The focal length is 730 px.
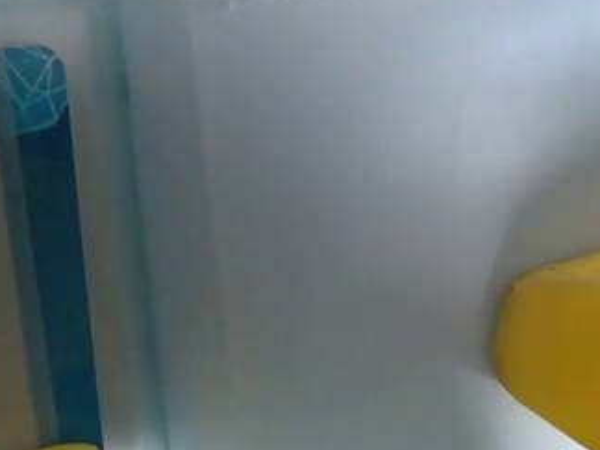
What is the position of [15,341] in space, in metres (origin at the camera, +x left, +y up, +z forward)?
(0.030, -0.012, 0.078)

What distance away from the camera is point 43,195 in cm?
7.6

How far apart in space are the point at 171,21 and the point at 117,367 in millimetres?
42

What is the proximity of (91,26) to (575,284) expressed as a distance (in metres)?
0.061

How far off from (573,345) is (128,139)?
5.7 cm

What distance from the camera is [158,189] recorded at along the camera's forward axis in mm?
79

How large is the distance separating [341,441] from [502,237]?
3.2 cm

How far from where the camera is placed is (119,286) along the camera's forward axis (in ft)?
0.282

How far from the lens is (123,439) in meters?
0.092

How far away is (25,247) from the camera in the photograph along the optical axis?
76 mm

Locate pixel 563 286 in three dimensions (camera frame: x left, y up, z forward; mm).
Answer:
(-31, -7, 85)

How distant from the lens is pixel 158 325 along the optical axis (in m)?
0.087

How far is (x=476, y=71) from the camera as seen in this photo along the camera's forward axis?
82 mm

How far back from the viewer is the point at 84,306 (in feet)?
0.272

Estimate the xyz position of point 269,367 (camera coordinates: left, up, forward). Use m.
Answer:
(0.003, -0.016, 0.085)

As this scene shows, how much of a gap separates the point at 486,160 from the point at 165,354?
4.5 centimetres

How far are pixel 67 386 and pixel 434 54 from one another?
0.181 ft

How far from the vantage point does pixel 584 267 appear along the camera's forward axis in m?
0.087
